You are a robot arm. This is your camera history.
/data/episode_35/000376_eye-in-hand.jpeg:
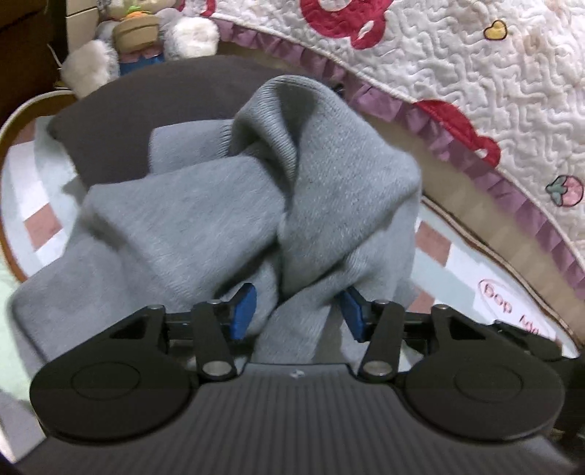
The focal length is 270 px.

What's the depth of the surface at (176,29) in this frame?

Roughly 0.368 metres.

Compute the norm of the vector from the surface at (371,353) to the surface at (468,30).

Best guess: 0.454 metres.

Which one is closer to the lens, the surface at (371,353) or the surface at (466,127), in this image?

Should be the surface at (371,353).

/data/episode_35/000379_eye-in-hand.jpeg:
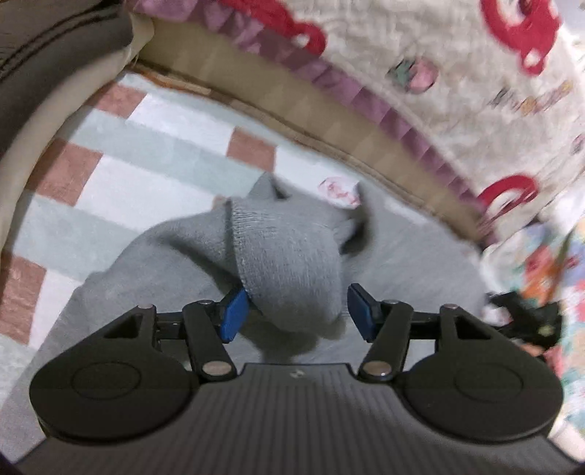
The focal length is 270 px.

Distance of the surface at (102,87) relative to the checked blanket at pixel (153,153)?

Around 0.146 metres, point to point.

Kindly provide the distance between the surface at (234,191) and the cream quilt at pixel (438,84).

0.361 metres or so.

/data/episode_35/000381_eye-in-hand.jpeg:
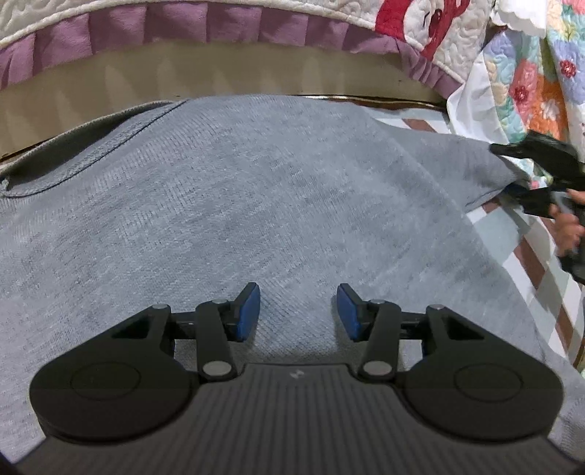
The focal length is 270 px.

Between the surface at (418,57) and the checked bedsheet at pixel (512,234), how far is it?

I get 0.305 metres.

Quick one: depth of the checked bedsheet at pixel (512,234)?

It's 0.320 metres away.

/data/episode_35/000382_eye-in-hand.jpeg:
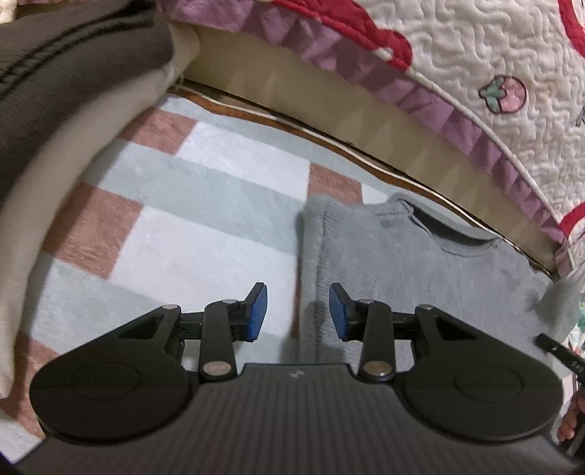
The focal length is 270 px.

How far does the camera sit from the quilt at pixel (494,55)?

That's 0.217 metres.

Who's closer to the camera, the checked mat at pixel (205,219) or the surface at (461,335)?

That would be the surface at (461,335).

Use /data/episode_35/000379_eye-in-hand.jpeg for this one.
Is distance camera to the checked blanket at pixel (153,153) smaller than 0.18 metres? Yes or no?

no

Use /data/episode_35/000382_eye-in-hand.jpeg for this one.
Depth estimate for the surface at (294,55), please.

Around 0.279 metres.

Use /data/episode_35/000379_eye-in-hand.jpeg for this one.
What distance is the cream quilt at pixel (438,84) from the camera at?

It's roughly 0.355 metres from the lens.

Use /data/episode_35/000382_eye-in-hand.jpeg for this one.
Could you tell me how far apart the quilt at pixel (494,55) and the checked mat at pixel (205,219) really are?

Roughly 0.377 metres in a straight line.

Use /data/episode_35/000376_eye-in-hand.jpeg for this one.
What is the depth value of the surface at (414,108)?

Close to 0.390 metres.

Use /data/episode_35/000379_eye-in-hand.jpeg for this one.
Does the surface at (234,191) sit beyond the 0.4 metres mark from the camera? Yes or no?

no

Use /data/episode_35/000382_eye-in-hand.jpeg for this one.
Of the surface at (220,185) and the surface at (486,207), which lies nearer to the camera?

Closer: the surface at (220,185)

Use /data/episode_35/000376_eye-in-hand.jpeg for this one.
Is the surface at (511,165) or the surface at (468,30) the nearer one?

The surface at (468,30), I think.

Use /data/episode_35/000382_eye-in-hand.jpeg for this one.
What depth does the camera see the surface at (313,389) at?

That's 0.054 metres.

